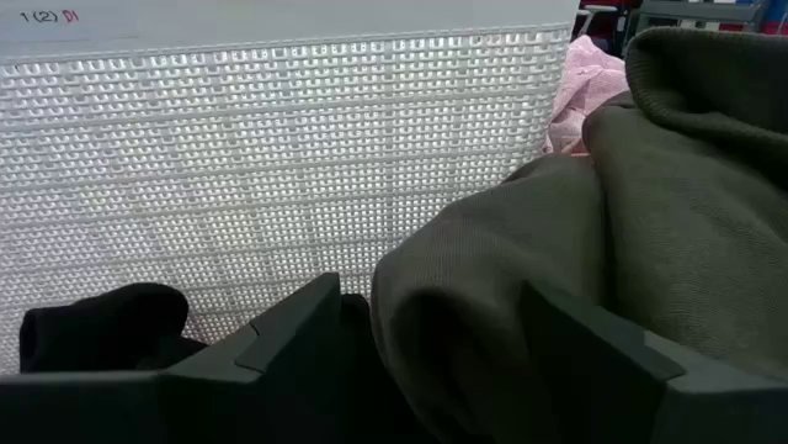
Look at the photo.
Relative to the pink garment located at x=595, y=78, the cloth located at x=573, y=246 in camera depth is closer.
To line up with the gripper, the cloth located at x=573, y=246 should be shifted sideways, as seen in the image, to the left.
Compared with the jaws, the pink garment located at x=595, y=78 is further to the right in the image.
